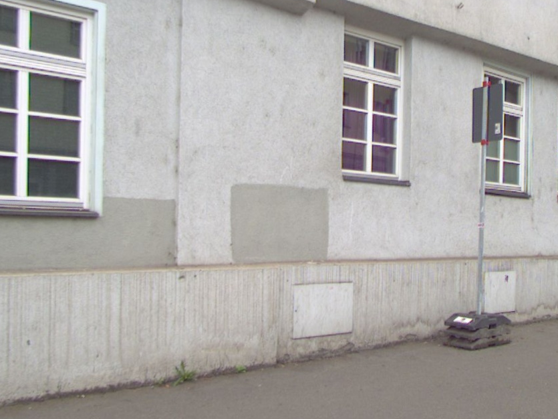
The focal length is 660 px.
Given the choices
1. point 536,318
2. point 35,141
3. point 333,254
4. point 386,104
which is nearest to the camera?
point 35,141

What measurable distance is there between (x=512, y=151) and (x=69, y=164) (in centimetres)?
632

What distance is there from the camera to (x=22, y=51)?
5.26 metres

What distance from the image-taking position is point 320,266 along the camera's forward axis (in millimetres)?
6786

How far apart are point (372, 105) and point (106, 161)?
3289 millimetres

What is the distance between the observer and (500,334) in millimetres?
7579

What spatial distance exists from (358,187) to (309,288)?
1.28 meters

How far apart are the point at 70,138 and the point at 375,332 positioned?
12.3 ft

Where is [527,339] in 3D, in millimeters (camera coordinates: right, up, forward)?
(2992, -1507, 7833)

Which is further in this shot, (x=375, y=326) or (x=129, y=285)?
(x=375, y=326)

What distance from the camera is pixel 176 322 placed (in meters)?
5.72

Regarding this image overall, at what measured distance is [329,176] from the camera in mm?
7034

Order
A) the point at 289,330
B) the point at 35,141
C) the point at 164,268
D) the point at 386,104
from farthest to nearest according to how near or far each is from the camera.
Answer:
the point at 386,104 > the point at 289,330 > the point at 164,268 > the point at 35,141

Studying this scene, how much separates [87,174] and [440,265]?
4361 millimetres

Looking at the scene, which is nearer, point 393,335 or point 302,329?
point 302,329

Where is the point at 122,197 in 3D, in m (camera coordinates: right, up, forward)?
(-1.31, 0.10, 5.64)

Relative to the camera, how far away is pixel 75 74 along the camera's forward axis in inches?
218

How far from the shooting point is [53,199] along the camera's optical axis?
5375 mm

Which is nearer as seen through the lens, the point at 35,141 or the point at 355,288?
the point at 35,141

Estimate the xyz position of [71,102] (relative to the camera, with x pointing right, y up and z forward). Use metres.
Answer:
(-1.67, 0.83, 5.46)

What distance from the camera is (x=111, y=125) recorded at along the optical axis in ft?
18.4

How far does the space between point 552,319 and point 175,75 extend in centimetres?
645

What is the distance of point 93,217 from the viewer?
5474mm
